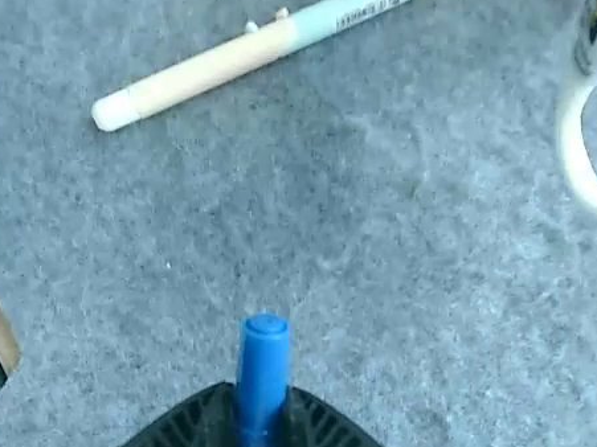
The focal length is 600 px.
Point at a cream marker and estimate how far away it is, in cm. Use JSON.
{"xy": [265, 49], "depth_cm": 21.6}
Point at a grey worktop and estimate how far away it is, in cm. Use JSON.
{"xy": [422, 302], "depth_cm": 21.3}
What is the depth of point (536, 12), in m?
0.236
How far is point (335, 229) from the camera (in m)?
0.216
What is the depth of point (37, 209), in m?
0.212
